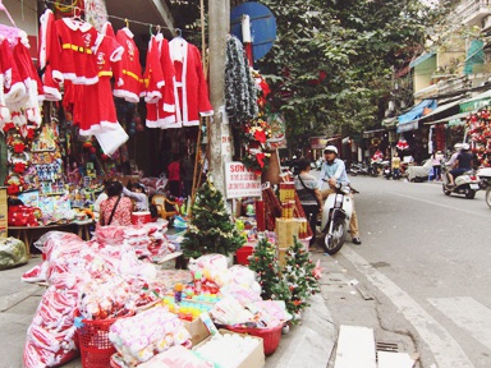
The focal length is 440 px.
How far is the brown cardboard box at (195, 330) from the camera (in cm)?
344.7
